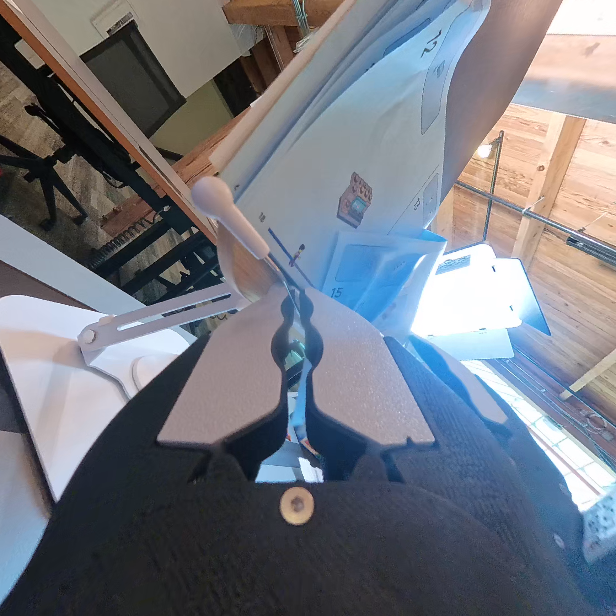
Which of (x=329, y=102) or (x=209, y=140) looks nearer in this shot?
(x=329, y=102)

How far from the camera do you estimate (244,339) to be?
9.3cm

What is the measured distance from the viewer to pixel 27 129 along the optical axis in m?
2.160

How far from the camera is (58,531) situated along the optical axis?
0.048 metres

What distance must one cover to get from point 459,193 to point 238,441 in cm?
458.2

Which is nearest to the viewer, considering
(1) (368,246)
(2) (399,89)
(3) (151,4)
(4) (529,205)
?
(2) (399,89)

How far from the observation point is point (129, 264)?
7.035ft

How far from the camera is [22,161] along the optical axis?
1456mm

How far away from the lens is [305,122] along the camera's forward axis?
9.6 cm

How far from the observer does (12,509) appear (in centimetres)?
12.4

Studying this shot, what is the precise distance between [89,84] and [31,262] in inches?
55.78

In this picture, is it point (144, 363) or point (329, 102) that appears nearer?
point (329, 102)

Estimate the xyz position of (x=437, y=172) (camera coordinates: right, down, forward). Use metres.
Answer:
(0.084, -0.088, 0.190)

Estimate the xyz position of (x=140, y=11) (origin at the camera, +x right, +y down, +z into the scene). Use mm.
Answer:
(-2698, -4770, 4567)

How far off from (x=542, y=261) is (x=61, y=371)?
14.425 feet

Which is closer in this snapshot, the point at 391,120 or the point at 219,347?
the point at 219,347

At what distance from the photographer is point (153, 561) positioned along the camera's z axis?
42 millimetres

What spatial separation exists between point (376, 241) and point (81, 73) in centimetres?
162.6

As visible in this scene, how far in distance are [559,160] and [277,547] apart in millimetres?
3392

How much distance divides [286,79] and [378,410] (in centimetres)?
9.7

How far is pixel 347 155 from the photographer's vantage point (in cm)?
11.9

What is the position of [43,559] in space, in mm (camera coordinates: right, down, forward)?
(-43, 41, 45)

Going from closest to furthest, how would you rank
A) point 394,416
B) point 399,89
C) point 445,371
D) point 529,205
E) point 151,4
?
point 394,416
point 399,89
point 445,371
point 529,205
point 151,4
